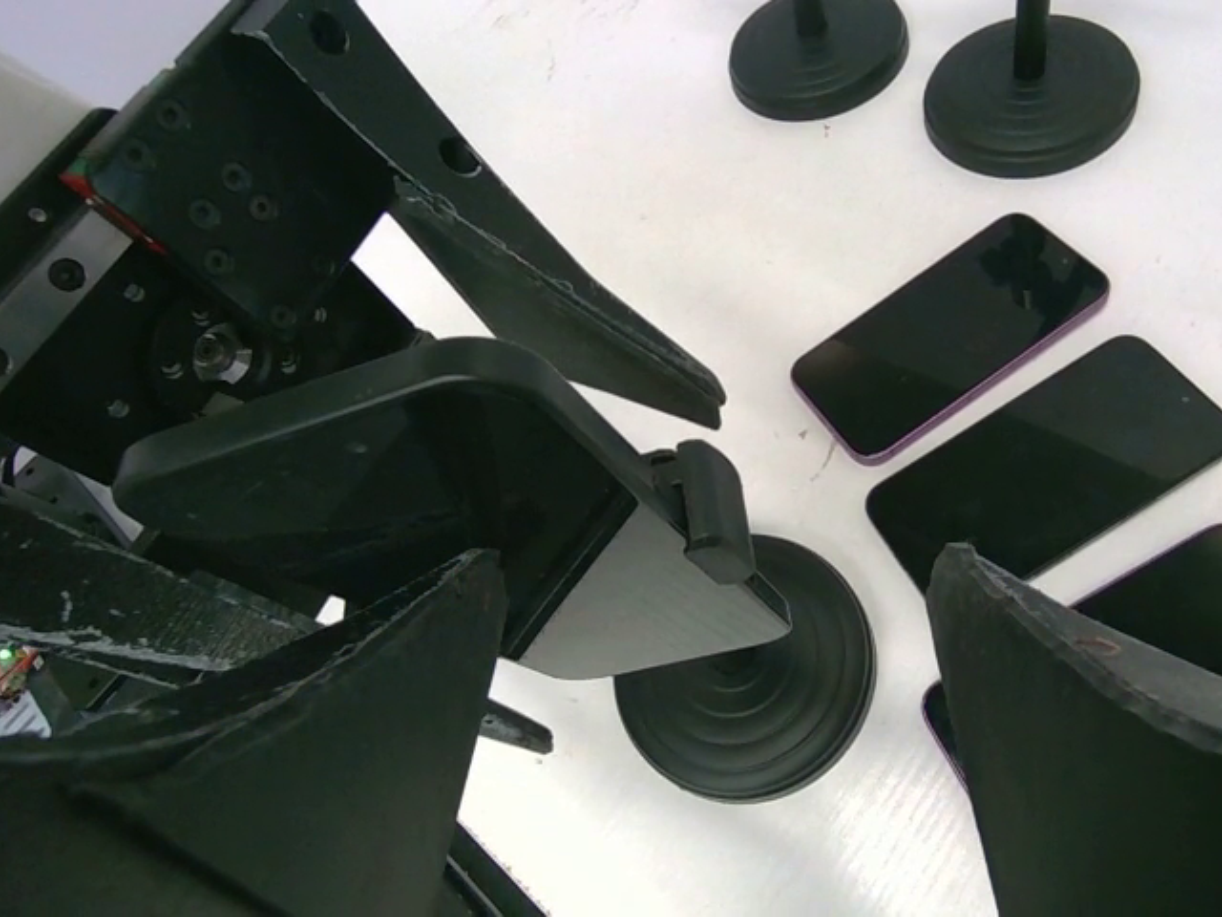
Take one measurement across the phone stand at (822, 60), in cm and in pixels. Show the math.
True span ≈ 10.9 cm
Edges: (730, 60), (904, 60)
Apparent span = 904 − 730 = 174 px
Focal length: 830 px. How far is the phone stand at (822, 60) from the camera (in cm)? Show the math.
Depth = focal length × true span / apparent span = 830 × 10.9 / 174 = 52.0 cm
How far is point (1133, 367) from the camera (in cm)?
36.4
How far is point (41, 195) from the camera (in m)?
0.151
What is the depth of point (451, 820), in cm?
12.0
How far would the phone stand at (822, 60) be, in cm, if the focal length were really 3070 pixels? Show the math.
Depth = focal length × true span / apparent span = 3070 × 10.9 / 174 = 192.3 cm
